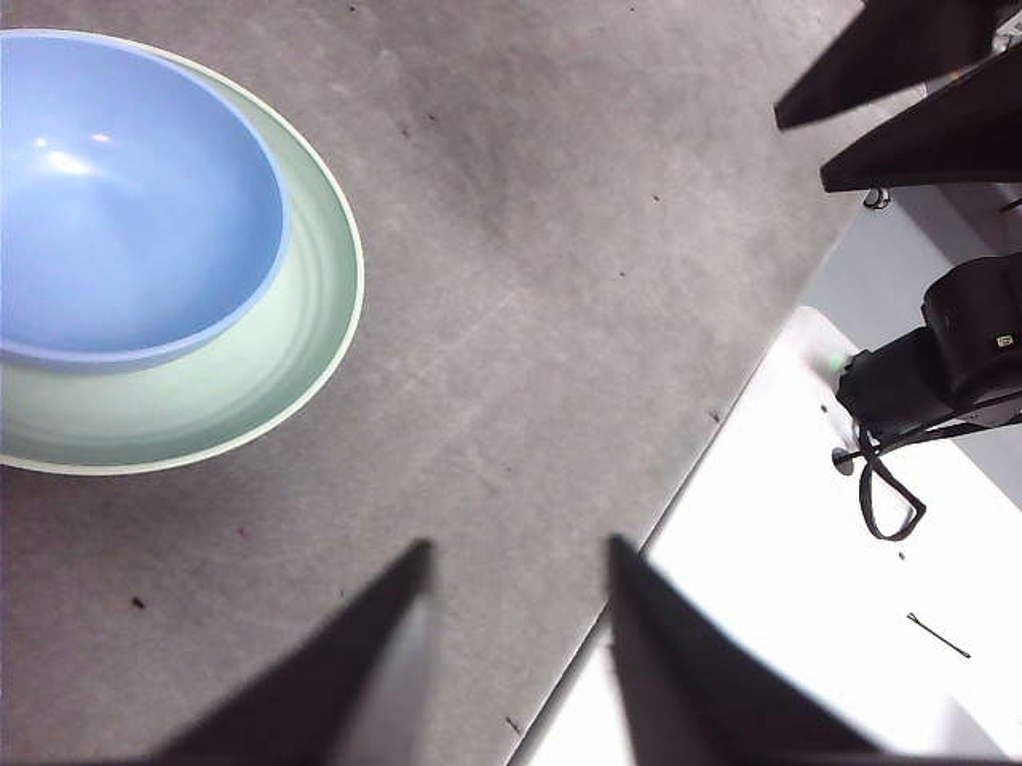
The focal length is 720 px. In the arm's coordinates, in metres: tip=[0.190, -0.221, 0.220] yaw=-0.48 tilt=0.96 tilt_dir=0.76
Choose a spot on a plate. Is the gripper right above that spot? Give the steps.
Plate: pixel (241, 385)
Going straight down, the gripper lands at: (311, 698)
Error right in the image ≈ -0.049 m
Error up in the image ≈ 0.114 m
Image right, in the arm's axes = (cos(yaw), sin(yaw)) = (cos(-0.48), sin(-0.48)) = (0.887, -0.462)
Image up, in the arm's axes = (-sin(yaw), cos(yaw)) = (0.462, 0.887)
Move = error right × image right + error up × image up = -0.049 × (0.887, -0.462) + 0.114 × (0.462, 0.887) = (0.009, 0.124) m
Goal = tip + move = (0.190, -0.221) + (0.009, 0.124) = (0.199, -0.097) m
Distance to move = √(0.009² + 0.124²) = 0.124 m
Lined up (within 0.02 m)? 0.124 ≥ 0.02, so no
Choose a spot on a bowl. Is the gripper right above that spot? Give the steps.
Bowl: pixel (136, 198)
Going straight down, the gripper lands at: (311, 698)
Error right in the image ≈ -0.106 m
Error up in the image ≈ 0.188 m
Image right, in the arm's axes = (cos(yaw), sin(yaw)) = (cos(-0.48), sin(-0.48)) = (0.887, -0.462)
Image up, in the arm's axes = (-sin(yaw), cos(yaw)) = (0.462, 0.887)
Move = error right × image right + error up × image up = -0.106 × (0.887, -0.462) + 0.188 × (0.462, 0.887) = (-0.007, 0.216) m
Goal = tip + move = (0.190, -0.221) + (-0.007, 0.216) = (0.183, -0.005) m
Distance to move = √((-0.007)² + 0.216²) = 0.216 m
Lined up (within 0.02 m)? 0.216 ≥ 0.02, so no
